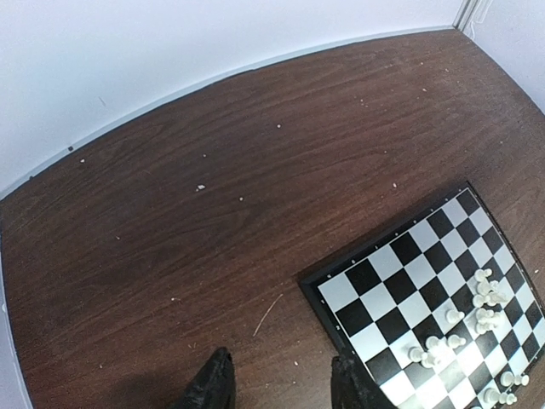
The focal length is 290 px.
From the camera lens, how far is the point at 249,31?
1.308 feet

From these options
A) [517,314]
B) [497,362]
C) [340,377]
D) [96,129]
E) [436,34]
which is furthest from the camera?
[436,34]

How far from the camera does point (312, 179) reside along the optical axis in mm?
359

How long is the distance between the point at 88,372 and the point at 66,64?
0.402m

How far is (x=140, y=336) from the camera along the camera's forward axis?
27.9 centimetres

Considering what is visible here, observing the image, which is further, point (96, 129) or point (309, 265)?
point (96, 129)

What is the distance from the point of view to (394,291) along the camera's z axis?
0.289 m

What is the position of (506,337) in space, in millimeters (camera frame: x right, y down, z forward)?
(286, 158, 261)

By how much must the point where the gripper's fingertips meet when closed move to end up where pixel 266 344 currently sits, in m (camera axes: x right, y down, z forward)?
(-0.016, 0.086, 0.190)

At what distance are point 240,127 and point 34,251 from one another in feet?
1.181

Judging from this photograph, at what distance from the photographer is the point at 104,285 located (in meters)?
0.300

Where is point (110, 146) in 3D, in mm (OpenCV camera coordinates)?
(-260, -102, 380)

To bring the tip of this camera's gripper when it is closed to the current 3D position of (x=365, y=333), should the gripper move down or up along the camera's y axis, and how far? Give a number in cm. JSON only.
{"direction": "down", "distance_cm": 7.2}

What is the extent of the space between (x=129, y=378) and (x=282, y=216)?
0.265 metres

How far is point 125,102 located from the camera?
15.49 inches

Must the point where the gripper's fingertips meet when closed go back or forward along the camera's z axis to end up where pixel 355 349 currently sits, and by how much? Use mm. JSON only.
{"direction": "forward", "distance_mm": 173}

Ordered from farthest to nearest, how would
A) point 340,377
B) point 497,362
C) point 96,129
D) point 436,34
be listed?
1. point 436,34
2. point 96,129
3. point 497,362
4. point 340,377

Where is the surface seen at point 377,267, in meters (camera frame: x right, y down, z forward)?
(0.107, 0.060, 0.300)

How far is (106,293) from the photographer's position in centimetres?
29.6

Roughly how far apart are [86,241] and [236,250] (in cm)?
20.7

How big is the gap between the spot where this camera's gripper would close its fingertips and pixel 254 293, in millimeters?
216

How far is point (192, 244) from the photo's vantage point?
0.323 m

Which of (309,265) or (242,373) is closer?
(242,373)

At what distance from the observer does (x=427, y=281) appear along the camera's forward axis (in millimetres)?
293

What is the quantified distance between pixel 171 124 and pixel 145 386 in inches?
13.87

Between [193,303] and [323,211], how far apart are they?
0.184 meters

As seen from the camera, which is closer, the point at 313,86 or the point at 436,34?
the point at 313,86
